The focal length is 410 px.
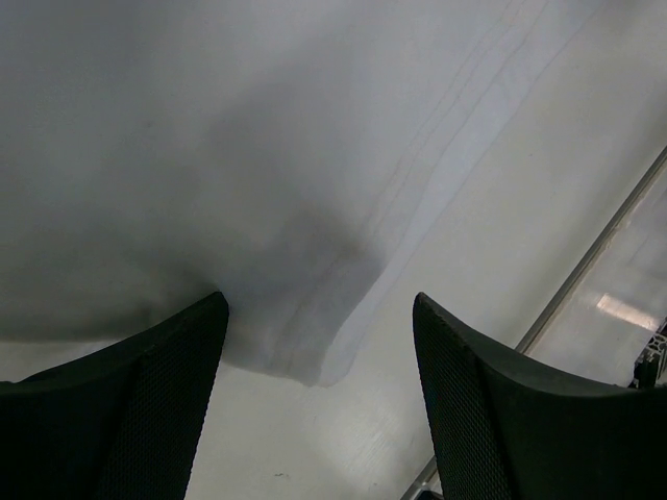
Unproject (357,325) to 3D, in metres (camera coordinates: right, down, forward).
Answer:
(0.013, 0.037, 0.212)

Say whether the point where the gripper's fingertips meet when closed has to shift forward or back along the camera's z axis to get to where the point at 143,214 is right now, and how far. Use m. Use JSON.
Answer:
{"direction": "back", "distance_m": 0.021}

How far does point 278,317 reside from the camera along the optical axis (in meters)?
0.18

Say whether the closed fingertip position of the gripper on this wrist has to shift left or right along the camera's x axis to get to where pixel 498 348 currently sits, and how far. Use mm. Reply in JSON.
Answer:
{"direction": "right", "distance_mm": 44}

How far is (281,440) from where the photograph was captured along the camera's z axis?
215mm

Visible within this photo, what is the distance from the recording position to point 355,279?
0.19 meters

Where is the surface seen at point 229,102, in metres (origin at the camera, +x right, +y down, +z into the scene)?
(-0.033, -0.048, 0.130)

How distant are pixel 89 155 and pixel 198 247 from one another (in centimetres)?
4.5

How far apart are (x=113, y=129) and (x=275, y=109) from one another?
0.161 feet

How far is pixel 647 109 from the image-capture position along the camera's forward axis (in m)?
0.33

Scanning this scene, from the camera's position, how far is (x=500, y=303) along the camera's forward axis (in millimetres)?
311

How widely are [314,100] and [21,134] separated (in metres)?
0.09

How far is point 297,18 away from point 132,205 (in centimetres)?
7.7

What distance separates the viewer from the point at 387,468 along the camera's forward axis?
30.5 centimetres

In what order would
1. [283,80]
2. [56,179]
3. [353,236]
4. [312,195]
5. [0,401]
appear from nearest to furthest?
[0,401]
[56,179]
[283,80]
[312,195]
[353,236]

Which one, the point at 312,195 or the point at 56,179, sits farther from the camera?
the point at 312,195

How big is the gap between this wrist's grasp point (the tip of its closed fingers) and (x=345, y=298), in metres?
0.05

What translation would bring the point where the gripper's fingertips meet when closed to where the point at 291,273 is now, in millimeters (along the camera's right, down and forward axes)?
(-11, -9, 20)

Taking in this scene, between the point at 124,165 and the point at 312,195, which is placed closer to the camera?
the point at 124,165

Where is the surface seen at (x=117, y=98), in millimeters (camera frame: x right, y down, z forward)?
(-60, -43, 112)

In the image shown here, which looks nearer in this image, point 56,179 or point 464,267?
point 56,179

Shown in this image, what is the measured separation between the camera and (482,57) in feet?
0.60

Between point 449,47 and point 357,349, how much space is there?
15.2 cm

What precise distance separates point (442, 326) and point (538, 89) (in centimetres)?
18.6

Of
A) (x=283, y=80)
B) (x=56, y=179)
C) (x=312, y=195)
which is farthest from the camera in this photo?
(x=312, y=195)

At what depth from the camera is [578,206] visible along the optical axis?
1.078 ft

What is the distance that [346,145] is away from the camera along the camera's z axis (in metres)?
0.15
